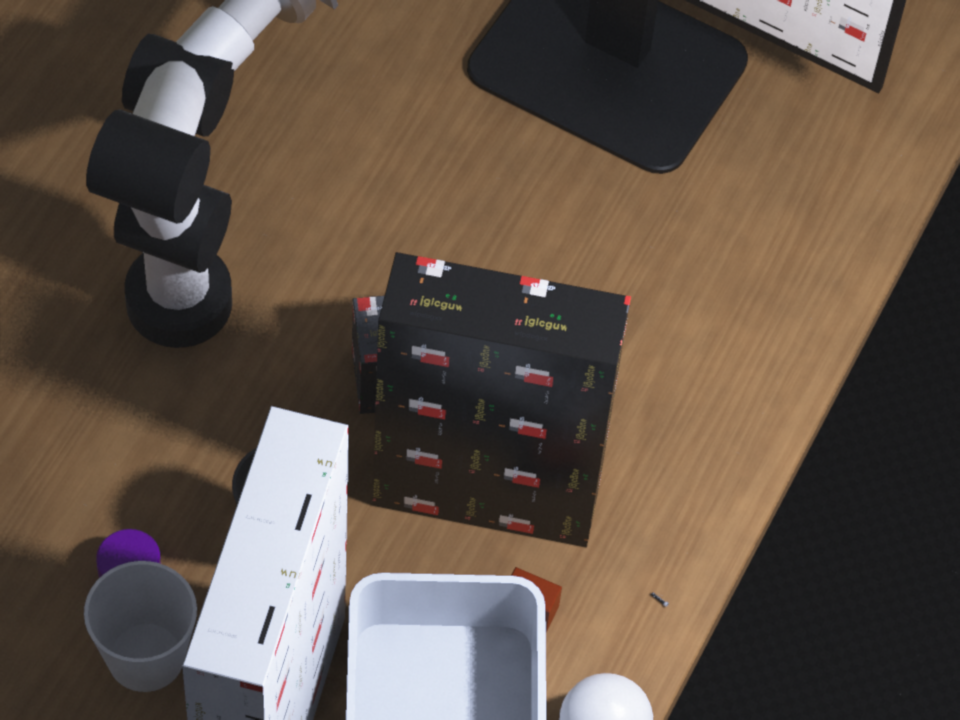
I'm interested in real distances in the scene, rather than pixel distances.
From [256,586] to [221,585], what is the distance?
0.024 metres

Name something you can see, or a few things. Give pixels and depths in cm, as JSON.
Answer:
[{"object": "box", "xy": [276, 581], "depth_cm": 210.3}]

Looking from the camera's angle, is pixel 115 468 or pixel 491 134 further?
pixel 491 134

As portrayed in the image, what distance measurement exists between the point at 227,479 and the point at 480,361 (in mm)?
333

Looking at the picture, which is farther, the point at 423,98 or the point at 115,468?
the point at 423,98

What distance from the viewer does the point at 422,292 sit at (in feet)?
7.403

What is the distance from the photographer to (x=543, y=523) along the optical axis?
2463 millimetres

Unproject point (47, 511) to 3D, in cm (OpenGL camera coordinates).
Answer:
(-35.7, -12.5, -248.0)

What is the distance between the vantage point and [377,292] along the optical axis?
2.604 metres

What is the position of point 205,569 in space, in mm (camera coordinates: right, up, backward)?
(-225, -172, -2459)

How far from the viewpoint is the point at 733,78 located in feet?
8.947

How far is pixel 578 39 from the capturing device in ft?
8.996

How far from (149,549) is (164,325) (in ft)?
0.688

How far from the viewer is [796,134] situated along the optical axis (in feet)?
8.893

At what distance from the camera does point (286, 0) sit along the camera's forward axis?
8.559 ft

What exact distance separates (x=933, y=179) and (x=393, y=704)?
0.708 meters

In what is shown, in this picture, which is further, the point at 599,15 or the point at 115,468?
the point at 599,15

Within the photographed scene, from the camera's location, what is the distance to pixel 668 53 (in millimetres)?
2738
